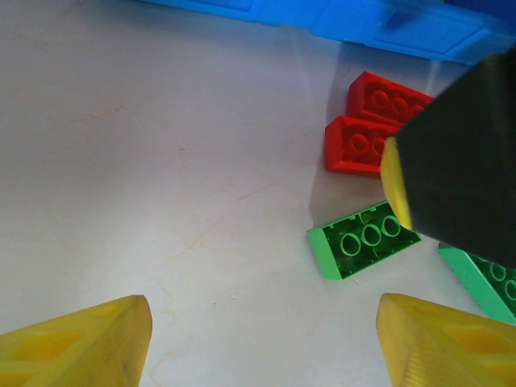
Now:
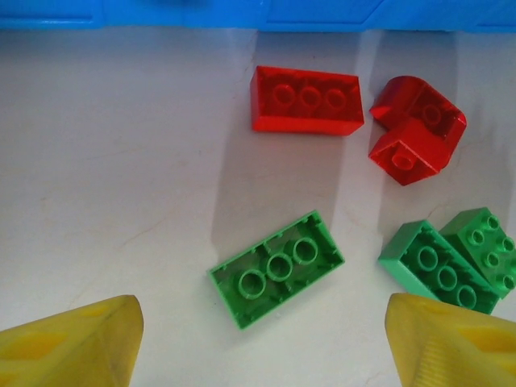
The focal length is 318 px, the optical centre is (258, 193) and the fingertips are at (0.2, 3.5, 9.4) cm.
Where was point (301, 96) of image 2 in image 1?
[393, 103]
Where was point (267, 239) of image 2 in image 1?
[361, 212]
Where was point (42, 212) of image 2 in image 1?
[179, 160]
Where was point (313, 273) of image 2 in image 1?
[395, 246]
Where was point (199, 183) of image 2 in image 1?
[302, 159]
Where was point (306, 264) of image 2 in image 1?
[391, 237]
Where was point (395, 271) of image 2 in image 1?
[456, 259]
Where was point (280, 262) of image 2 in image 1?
[371, 232]
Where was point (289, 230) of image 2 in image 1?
[379, 208]
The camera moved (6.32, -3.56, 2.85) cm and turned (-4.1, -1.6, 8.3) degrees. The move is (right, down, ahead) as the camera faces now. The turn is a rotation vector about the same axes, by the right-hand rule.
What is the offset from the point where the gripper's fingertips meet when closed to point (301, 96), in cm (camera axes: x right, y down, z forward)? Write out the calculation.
Same point in image 1: (393, 103)
Lens distortion: small
Without the rotation = (393, 103) rotated by (4.1, 1.6, -8.3) degrees = (391, 57)
Shift in x = 391 − 301 = 90 px
Pixels from centre = 391 − 258 = 133 px
Depth = (focal length × move right − pixels from centre × move ahead) ÷ shift = (318 × 6.32 − 133 × 2.85) ÷ 90 = (2009.76 − 379.05) ÷ 90 = 1630.71 ÷ 90 = 18.1 cm
Right of the camera = (x − centre x) × depth ÷ focal length = (301 − 258) × 18.1 ÷ 318 = 2.4 cm
Down from the camera = (y − centre y) × depth ÷ focal length = (96 − 193) × 18.1 ÷ 318 = -5.5 cm
Offset = (right, down, depth) − fingertips = (2.4, -5.5, 18.1) − (0.2, 3.5, 9.4) = (2.2, -9.0, 8.7) cm
If I closed now, would that point be between the fingertips? no
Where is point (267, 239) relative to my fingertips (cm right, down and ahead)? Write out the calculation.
Same point in image 1: (361, 212)
Lens distortion: small
Without the rotation = (361, 212) rotated by (4.1, 1.6, -8.3) degrees = (371, 174)
Shift in x = 371 − 267 = 104 px
Pixels from centre = 371 − 258 = 113 px
Depth = (focal length × move right − pixels from centre × move ahead) ÷ shift = (318 × 6.32 − 113 × 2.85) ÷ 104 = (2009.76 − 322.05) ÷ 104 = 1687.71 ÷ 104 = 16.2 cm
Right of the camera = (x − centre x) × depth ÷ focal length = (267 − 258) × 16.2 ÷ 318 = 0.5 cm
Down from the camera = (y − centre y) × depth ÷ focal length = (239 − 193) × 16.2 ÷ 318 = 2.3 cm
Offset = (right, down, depth) − fingertips = (0.5, 2.3, 16.2) − (0.2, 3.5, 9.4) = (0.3, -1.2, 6.8) cm
If I closed now, would that point be between the fingertips? no
